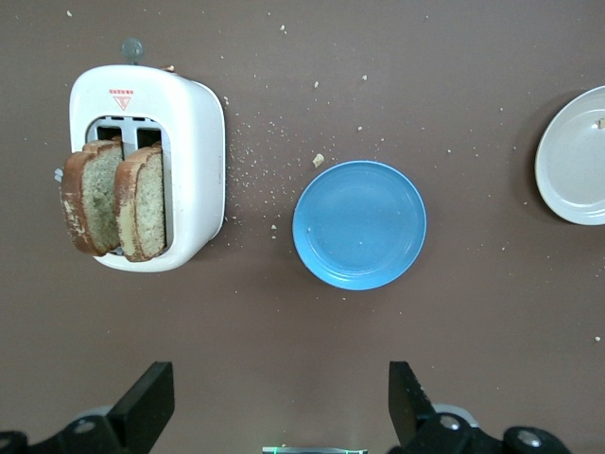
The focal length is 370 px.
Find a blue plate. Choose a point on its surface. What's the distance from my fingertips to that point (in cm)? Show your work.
Where the fingertips would meet: at (282, 369), depth ≈ 16.4 cm
Blue plate: at (360, 215), depth ≈ 55.4 cm
Ahead = object depth − fingertip depth = 55.4 − 16.4 = 39.0 cm
Right of the fingertips ≈ 9.3 cm
Down from the fingertips ≈ -8.6 cm
Total distance = √(ahead² + right² + down²) = √(39.0² + 9.3² + (-8.6)²) = 41.0 cm
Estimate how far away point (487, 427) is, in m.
0.661
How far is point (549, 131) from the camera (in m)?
0.512
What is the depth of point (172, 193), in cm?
39.0
